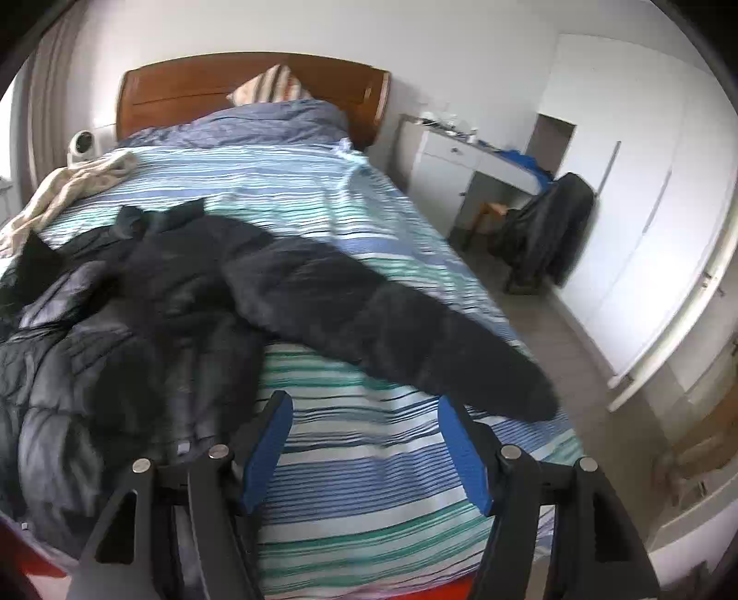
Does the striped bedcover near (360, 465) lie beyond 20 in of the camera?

No.

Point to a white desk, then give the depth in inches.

(461, 157), 56.5 in

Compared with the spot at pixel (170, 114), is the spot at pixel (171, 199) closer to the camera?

Yes.

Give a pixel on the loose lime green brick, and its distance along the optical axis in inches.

I can't see the loose lime green brick here.

